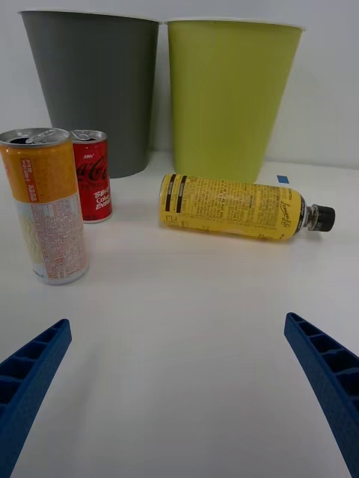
Prompt: Out of the red can at (93, 175) and the gray bin at (91, 91), which one is the farther away?
Response: gray bin

Prompt: I'm curious how wide the yellow-label bottle is. Measure in millimeters.
Response: 62

Prompt: I'm curious how long the yellow-label bottle is. Measure in millimeters.
Response: 205

Prompt: Which of these two is further from the camera: the orange can at (46, 204), the light green bin at (228, 97)?
Response: light green bin

